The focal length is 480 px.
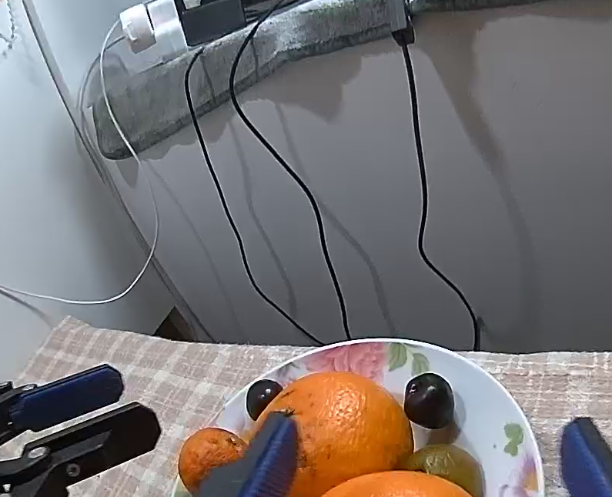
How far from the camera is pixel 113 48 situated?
590mm

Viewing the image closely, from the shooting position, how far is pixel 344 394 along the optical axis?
187 millimetres

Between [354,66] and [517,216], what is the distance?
18.9 centimetres

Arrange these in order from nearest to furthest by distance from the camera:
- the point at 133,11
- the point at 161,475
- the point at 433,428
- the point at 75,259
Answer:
1. the point at 433,428
2. the point at 161,475
3. the point at 133,11
4. the point at 75,259

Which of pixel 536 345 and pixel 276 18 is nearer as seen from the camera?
pixel 276 18

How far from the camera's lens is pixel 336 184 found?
0.45 m

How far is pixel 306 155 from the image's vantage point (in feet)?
1.46

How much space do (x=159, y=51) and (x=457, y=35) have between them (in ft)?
0.98

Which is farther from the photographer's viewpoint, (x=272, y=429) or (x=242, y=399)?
(x=242, y=399)

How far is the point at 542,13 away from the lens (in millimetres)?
270

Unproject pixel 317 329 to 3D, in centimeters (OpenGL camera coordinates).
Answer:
(1.4, -10.3, -60.1)

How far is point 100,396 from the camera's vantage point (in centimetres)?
20.0

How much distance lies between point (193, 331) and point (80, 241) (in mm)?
242

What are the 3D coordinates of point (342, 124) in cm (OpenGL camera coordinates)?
(2.9, 10.9, -40.6)

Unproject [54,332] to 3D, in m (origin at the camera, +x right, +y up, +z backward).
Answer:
(-0.307, -0.088, -0.505)

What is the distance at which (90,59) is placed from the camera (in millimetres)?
566

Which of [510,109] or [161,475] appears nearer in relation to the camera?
[161,475]

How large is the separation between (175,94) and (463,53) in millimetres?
287

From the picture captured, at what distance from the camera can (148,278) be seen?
0.67 metres

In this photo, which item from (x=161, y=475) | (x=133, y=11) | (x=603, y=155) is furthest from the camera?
(x=133, y=11)

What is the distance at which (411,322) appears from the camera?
0.52 meters

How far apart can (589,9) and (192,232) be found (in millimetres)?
497

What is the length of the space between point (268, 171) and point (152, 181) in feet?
0.59
